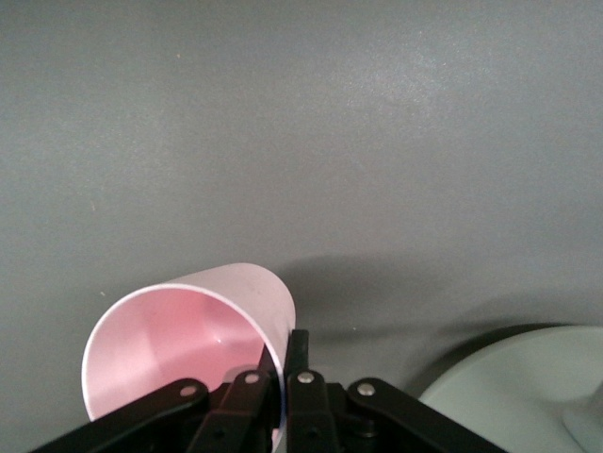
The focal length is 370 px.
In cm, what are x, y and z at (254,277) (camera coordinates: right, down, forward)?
(-2.3, 2.3, 16.7)

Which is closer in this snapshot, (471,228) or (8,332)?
(471,228)

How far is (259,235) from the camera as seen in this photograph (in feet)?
0.811

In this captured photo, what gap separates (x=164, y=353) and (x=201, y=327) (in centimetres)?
3.1

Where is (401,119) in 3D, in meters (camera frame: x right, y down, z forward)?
(0.063, -0.069, 0.233)

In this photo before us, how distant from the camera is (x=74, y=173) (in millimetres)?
249

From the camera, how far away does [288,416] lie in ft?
0.307

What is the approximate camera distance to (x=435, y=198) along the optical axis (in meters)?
0.237

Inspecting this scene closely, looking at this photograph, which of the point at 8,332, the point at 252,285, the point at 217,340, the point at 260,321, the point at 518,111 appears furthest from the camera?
the point at 8,332

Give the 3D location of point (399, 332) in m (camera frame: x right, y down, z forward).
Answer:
(0.066, 0.072, 0.249)

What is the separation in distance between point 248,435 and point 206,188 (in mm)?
182

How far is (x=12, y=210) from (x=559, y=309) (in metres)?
0.382

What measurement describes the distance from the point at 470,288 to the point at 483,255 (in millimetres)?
24

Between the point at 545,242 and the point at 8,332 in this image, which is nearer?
the point at 545,242

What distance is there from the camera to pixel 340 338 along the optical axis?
0.253 metres

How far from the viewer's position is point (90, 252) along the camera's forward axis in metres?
0.256

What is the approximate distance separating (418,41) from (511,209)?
0.123 meters

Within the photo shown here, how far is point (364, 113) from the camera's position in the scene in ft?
0.766

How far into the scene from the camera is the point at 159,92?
24.0 centimetres

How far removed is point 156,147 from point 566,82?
0.265m

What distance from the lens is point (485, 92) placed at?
22.8 centimetres

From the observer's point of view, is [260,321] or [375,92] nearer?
[260,321]

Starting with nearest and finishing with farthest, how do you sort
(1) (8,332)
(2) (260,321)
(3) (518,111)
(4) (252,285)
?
(2) (260,321), (4) (252,285), (3) (518,111), (1) (8,332)
